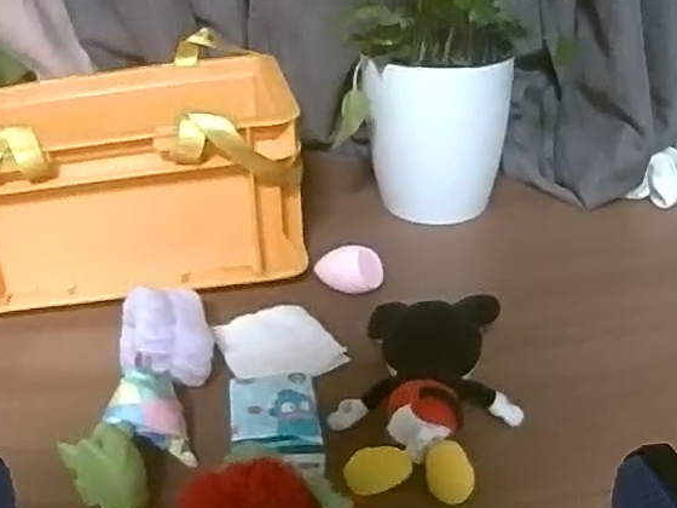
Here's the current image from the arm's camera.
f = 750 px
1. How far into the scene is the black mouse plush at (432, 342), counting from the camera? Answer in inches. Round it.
about 18 inches
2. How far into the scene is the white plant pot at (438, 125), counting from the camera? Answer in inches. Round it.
about 25 inches
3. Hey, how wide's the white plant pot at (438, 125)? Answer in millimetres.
about 119 millimetres
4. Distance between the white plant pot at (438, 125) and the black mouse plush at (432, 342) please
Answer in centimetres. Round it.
about 23 centimetres
